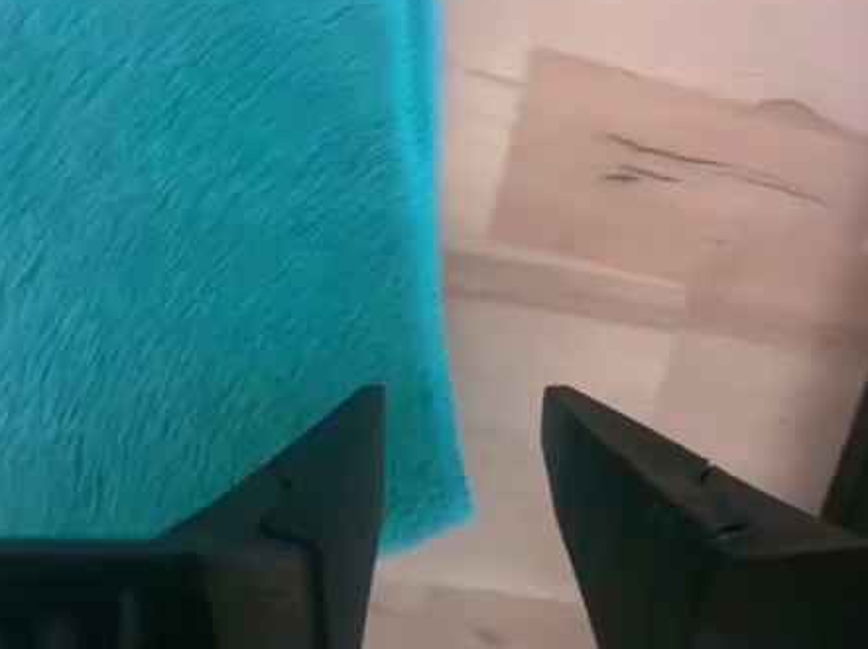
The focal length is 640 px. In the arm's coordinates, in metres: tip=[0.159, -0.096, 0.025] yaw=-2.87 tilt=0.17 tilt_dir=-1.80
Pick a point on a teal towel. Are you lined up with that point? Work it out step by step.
Teal towel: pixel (107, 272)
Where the gripper would land: (438, 349)
Error right in the image ≈ -0.071 m
Error up in the image ≈ 0.019 m
Image right, in the arm's axes = (cos(yaw), sin(yaw)) = (cos(-2.87), sin(-2.87)) = (-0.963, -0.268)
Image up, in the arm's axes = (-sin(yaw), cos(yaw)) = (0.268, -0.963)
Move = error right * image right + error up * image up = -0.071 * (-0.963, -0.268) + 0.019 * (0.268, -0.963) = (0.073, 0.001) m
Goal = tip + move = (0.159, -0.096) + (0.073, 0.001) = (0.232, -0.095) m
Length of the move = sqrt(0.073^2 + 0.001^2) = 0.073 m
Lined up (within 0.02 m)? 0.073 >= 0.02, so no
